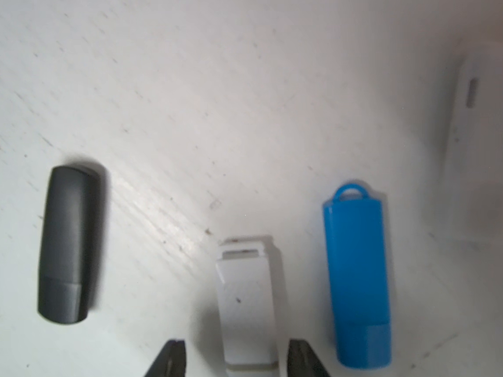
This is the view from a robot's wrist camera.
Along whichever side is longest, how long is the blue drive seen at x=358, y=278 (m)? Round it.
approx. 0.05 metres
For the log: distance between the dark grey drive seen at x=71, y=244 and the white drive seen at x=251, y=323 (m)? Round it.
approx. 0.06 metres
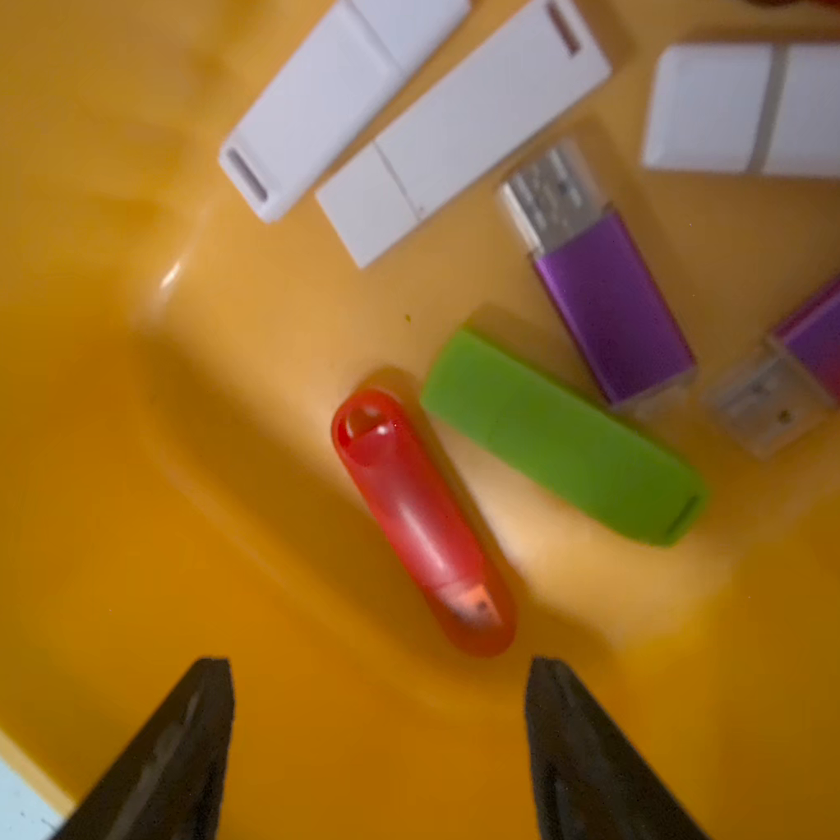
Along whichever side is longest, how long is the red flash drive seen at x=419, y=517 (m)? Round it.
approx. 0.07 metres
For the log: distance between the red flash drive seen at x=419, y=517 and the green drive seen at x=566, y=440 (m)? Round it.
approx. 0.04 metres
